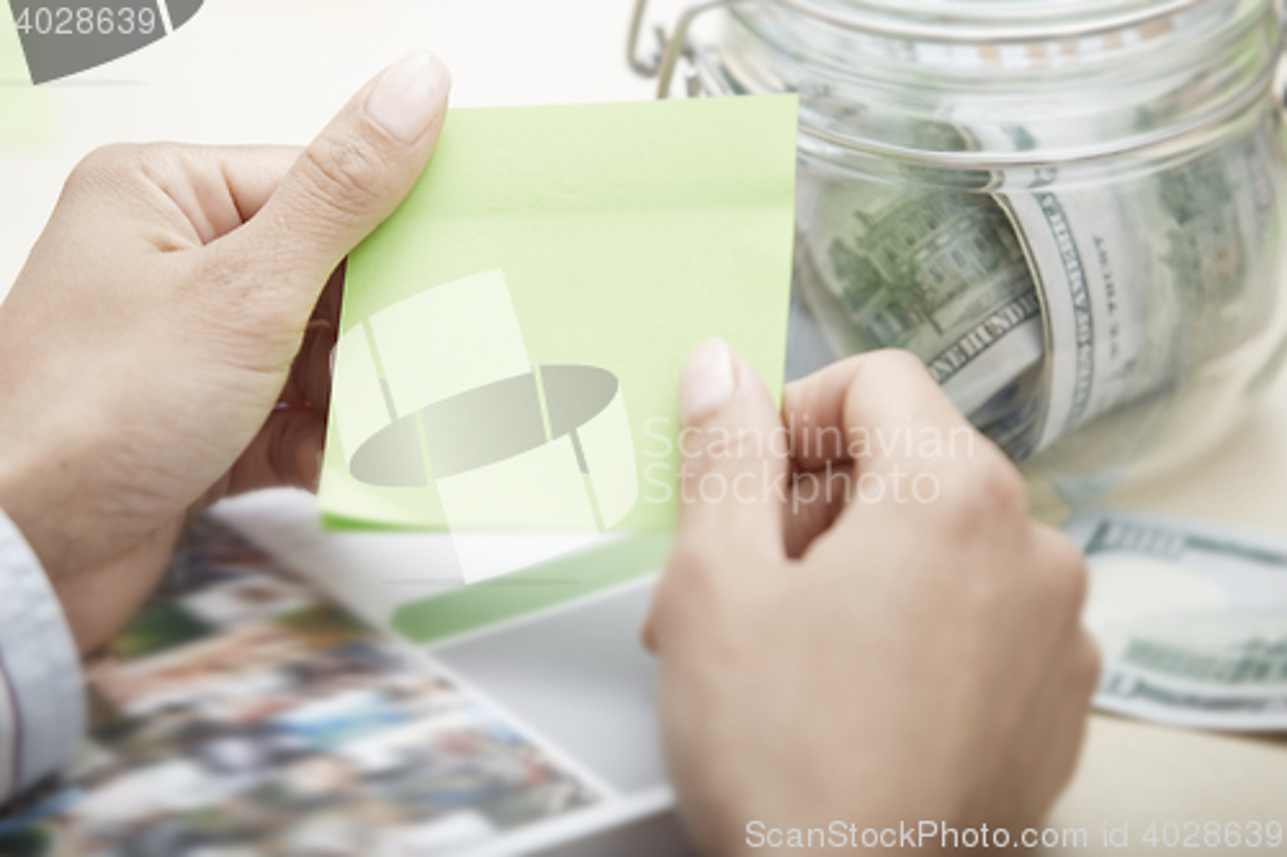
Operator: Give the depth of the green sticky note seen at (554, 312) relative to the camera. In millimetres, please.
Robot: 268
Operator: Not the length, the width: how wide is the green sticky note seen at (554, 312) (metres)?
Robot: 0.070
